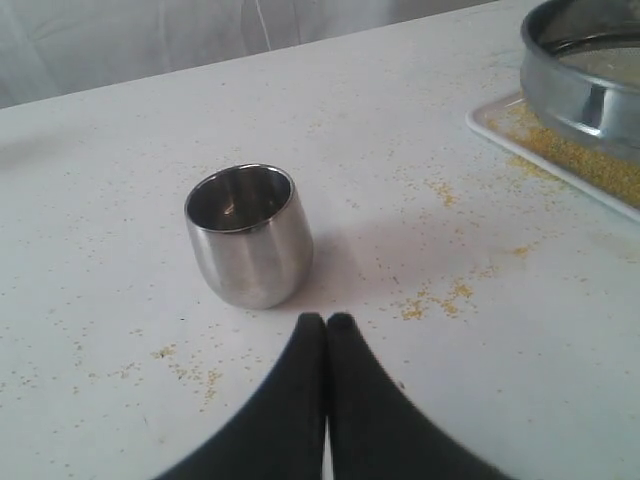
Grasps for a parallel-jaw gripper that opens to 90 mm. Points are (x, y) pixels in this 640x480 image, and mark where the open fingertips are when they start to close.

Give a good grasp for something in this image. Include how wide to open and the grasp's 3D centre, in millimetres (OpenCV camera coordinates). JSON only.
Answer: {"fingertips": [[178, 255], [319, 213]], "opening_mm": 90, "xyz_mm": [-42, 10, 306]}

